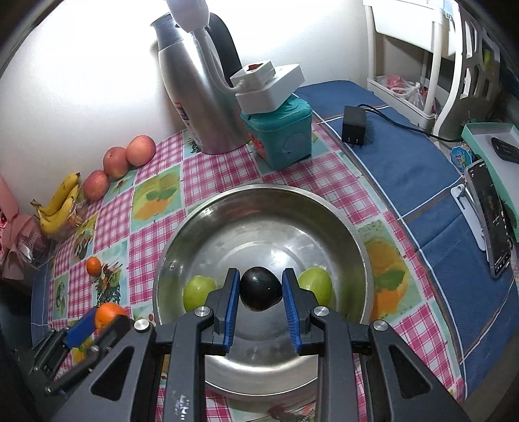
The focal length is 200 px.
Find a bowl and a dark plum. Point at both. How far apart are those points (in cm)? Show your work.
Bowl: at (259, 201), depth ≈ 24.1 cm
Dark plum: at (260, 288), depth ≈ 11.9 cm
Difference in the image plane ≈ 6.7 cm
Depth difference = 24.1 - 11.9 = 12.2 cm
Distance = √(difference in the image plane² + depth difference²) = √(6.7² + 12.2²) = 13.9 cm
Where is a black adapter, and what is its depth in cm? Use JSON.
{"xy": [354, 129], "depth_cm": 25.6}
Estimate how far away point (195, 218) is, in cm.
24.0
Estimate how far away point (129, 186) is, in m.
0.367
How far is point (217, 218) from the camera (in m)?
0.250
